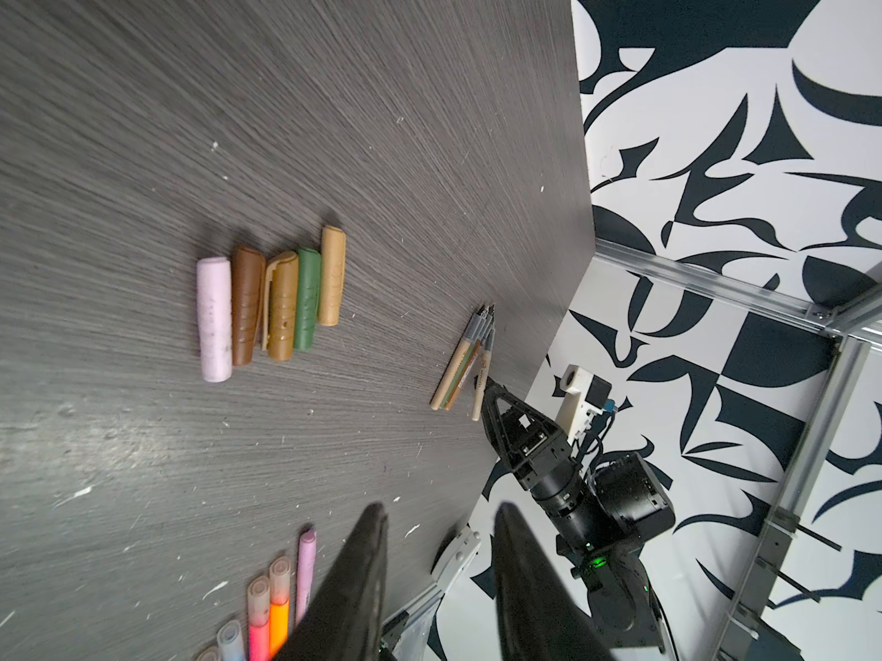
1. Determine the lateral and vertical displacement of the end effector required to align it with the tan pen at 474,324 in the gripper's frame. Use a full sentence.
In the gripper frame, pointing the fingers straight at the tan pen at 474,324 calls for a shift of 0.046 metres to the right and 0.107 metres down.
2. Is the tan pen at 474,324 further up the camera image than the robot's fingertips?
Yes.
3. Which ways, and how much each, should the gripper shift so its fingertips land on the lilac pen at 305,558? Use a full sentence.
Expressed in the hand's own frame, the displacement to the lilac pen at 305,558 is 0.110 metres to the left, 0.224 metres down and 0.133 metres forward.
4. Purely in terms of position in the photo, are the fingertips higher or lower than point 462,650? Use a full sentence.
In the photo, the fingertips appear higher than point 462,650.
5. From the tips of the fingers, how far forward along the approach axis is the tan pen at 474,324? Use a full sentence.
The along-axis distance from the fingertips to the tan pen at 474,324 works out to 0.306 metres.
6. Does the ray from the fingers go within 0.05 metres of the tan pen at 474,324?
no
